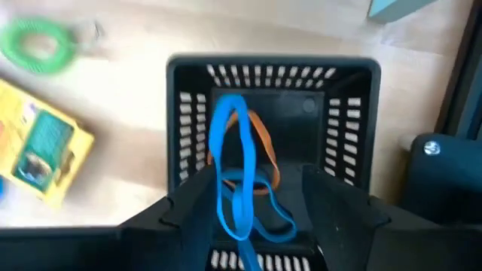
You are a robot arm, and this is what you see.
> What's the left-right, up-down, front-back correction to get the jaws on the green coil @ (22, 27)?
The fingertips need to go 0.181 meters left, 0.067 meters up and 0.111 meters forward.
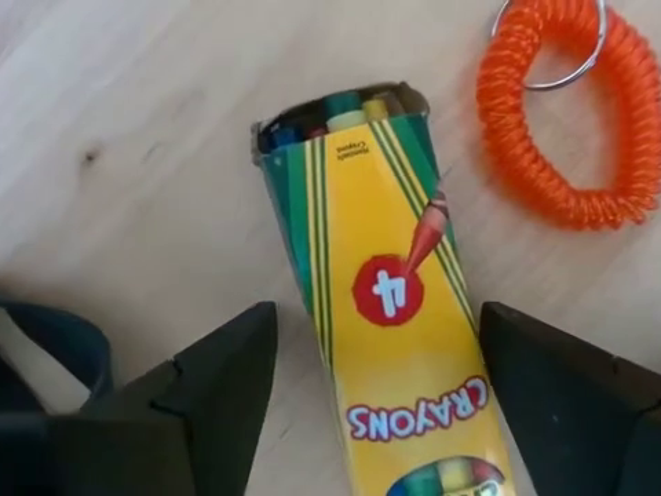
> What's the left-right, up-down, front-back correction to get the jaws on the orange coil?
The fingertips need to go 0.039 meters right, 0.068 meters up and 0.017 meters forward.
